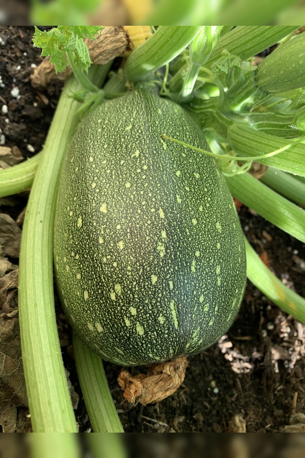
the brown dried petal at pixel (153, 382) range from camera (cm):
44
the brown dried petal at pixel (153, 382) ↔ the round zucchini at pixel (145, 235) distance (cm):
13
greater camera distance (the thick green plant stalk at pixel (40, 280), pixel (14, 143)):
pixel (14, 143)
